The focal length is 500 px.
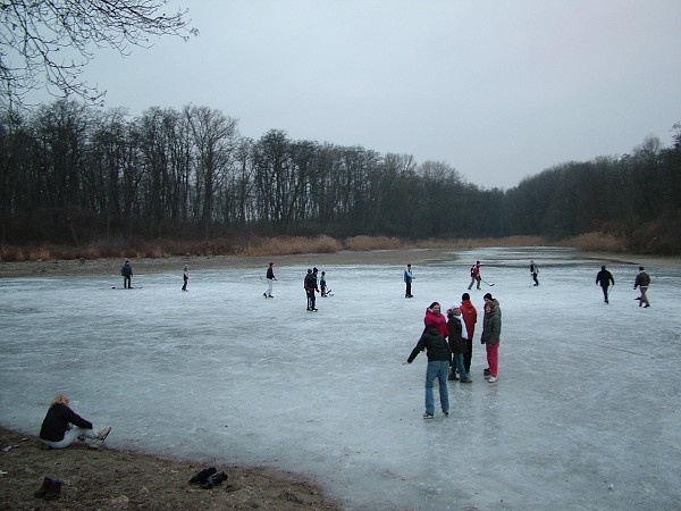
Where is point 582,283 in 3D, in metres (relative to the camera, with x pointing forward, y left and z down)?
(24.53, -11.78, 1.35)

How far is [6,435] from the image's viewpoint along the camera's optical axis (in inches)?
259

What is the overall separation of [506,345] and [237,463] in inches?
305

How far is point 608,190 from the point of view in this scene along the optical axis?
7806 centimetres

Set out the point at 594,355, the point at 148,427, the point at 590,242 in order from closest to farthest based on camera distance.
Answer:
the point at 148,427 → the point at 594,355 → the point at 590,242

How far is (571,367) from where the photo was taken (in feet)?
32.2

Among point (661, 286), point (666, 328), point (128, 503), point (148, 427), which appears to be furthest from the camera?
point (661, 286)

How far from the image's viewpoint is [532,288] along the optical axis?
2233 cm

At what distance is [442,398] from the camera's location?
293 inches

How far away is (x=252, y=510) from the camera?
4.66 meters

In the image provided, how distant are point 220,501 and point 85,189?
232ft

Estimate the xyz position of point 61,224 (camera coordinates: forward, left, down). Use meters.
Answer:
(53.28, 29.41, -3.29)

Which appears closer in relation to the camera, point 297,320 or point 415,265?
point 297,320

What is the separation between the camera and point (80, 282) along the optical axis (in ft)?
88.3

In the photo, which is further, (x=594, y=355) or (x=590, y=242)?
(x=590, y=242)

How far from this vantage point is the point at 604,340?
12.1 m

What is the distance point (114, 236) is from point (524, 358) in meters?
54.1

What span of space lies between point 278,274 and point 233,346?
20910mm

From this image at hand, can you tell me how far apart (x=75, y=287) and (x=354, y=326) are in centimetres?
1625

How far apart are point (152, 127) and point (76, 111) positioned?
24628 mm

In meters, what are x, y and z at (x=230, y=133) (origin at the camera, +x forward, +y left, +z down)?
(69.75, 15.13, -16.86)

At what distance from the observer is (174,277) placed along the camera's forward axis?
30062mm

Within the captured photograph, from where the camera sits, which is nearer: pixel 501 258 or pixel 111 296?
pixel 111 296
